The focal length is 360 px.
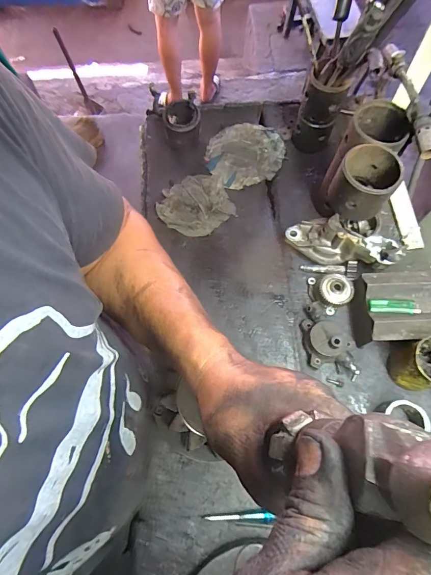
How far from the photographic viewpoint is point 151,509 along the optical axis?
0.576m

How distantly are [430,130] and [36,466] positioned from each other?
61.8 cm

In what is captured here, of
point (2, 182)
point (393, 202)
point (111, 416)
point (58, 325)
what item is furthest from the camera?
point (393, 202)

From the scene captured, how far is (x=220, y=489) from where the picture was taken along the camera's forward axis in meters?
0.585

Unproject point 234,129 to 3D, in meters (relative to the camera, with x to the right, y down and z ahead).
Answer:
(0.044, -0.375, 0.851)

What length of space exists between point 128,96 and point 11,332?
2.443 metres

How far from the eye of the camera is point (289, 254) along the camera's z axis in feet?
2.435

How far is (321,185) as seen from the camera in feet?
2.481

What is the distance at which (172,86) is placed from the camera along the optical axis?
219.3 centimetres

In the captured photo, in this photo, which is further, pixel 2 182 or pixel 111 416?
pixel 111 416

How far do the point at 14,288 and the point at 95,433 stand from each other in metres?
0.145

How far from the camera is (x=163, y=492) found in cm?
58.5

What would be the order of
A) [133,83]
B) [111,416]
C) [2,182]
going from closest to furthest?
[2,182]
[111,416]
[133,83]

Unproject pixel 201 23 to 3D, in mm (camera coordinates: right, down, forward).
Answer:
(-74, -1394, 1896)

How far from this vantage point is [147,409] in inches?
15.34

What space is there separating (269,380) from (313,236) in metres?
0.501

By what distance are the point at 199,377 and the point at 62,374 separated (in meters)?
0.104

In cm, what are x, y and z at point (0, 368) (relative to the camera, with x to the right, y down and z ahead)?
(-13.0, 4.9, 21.7)

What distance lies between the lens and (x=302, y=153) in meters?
0.848

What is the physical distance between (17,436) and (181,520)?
1.466ft

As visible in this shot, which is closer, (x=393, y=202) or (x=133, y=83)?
(x=393, y=202)

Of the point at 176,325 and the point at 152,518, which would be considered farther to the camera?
the point at 152,518

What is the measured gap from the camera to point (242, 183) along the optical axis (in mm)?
806
